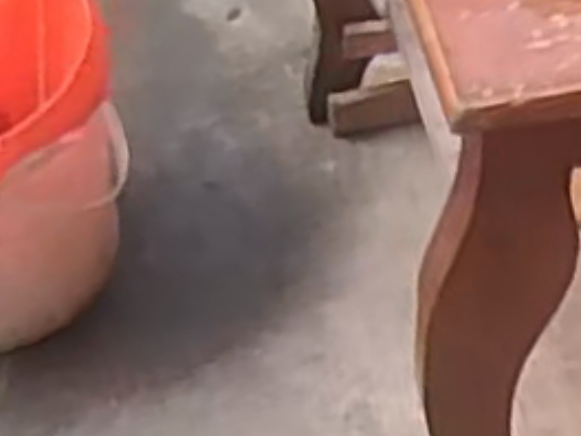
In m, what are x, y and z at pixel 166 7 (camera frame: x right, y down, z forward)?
(-0.125, -0.212, 1.362)

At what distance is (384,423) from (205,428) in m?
0.139

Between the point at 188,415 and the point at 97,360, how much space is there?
101mm

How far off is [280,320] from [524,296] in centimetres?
44.1

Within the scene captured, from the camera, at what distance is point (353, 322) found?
43.20 inches

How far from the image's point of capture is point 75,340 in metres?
1.113

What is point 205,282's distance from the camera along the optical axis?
113.7 cm

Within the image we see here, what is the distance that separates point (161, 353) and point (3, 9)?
0.303m

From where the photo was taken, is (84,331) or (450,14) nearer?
(450,14)

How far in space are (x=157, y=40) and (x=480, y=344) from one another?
707 millimetres

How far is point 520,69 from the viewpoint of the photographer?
572 millimetres

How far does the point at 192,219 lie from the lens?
118.2 cm

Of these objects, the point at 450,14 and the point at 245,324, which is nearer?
the point at 450,14

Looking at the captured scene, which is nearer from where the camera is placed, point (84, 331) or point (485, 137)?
point (485, 137)

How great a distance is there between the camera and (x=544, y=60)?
0.574 metres

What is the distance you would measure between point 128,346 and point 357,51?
0.327 metres

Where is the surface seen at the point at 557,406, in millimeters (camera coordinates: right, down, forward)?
(183, 129, 898)

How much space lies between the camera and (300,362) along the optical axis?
1.071m

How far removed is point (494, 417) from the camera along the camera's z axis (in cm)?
78.0

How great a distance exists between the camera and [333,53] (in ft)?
3.863

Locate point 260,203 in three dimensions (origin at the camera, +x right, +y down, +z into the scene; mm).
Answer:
(-26, -12, 1186)
